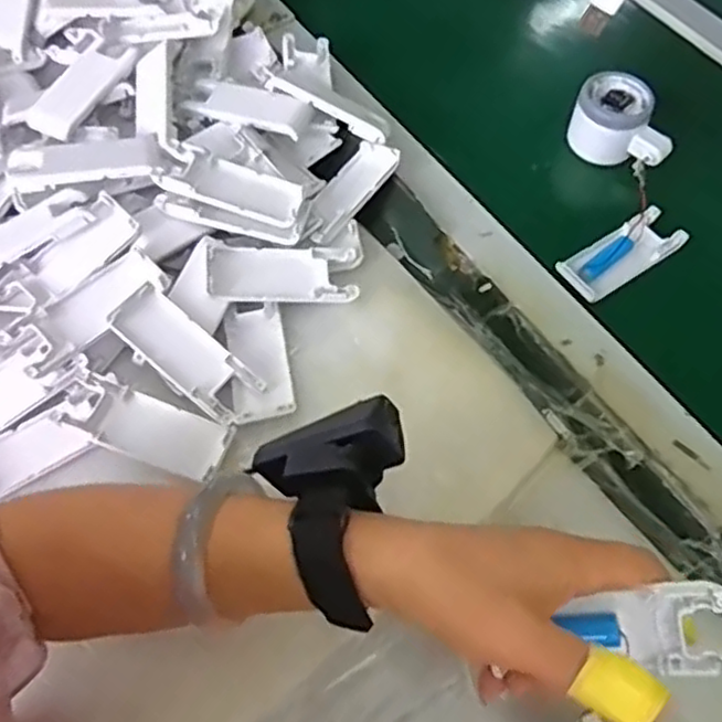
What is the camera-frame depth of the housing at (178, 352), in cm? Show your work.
Opposite edges: (118, 311), (239, 420)
Actual size across the line of sight ≈ 10.6 cm
Size in pixels = √((239 - 118)² + (420 - 311)²) = 163 px
Focal length ≈ 720 px
Depth = focal length × actual size / size in pixels = 720 × 10.6 / 163 = 46.8 cm
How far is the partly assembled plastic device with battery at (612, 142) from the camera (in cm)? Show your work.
Opposite edges: (614, 72), (597, 302)
Actual size across the line of sight ≈ 18.4 cm
Size in pixels = √((614 - 597)² + (302 - 72)²) = 231 px
Depth = focal length × actual size / size in pixels = 720 × 18.4 / 231 = 57.4 cm
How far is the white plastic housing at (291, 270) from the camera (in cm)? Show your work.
Opposite edges: (206, 276), (358, 289)
Actual size across the line of sight ≈ 10.7 cm
Size in pixels = √((358 - 206)² + (289 - 276)²) = 153 px
Depth = focal length × actual size / size in pixels = 720 × 10.7 / 153 = 50.4 cm
